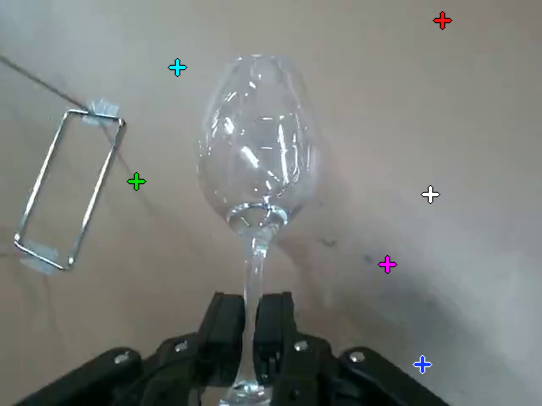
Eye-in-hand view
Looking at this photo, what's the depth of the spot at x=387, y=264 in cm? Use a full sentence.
The camera is separated from the spot at x=387, y=264 by 25.9 centimeters.
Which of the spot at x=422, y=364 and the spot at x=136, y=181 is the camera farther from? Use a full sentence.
From the camera's viewpoint, the farther of the spot at x=422, y=364 and the spot at x=136, y=181 is the spot at x=136, y=181.
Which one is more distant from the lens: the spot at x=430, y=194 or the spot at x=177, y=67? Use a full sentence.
Comparing the spot at x=430, y=194 with the spot at x=177, y=67, the object at greater depth is the spot at x=177, y=67.
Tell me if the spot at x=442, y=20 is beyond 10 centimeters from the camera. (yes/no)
yes
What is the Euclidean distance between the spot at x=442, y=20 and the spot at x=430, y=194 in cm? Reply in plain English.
Straight-line distance, the spot at x=442, y=20 to the spot at x=430, y=194: 15.9 centimeters.
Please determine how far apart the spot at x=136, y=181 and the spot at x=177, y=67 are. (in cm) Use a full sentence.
The real-world distance between the spot at x=136, y=181 and the spot at x=177, y=67 is approximately 14.7 centimeters.
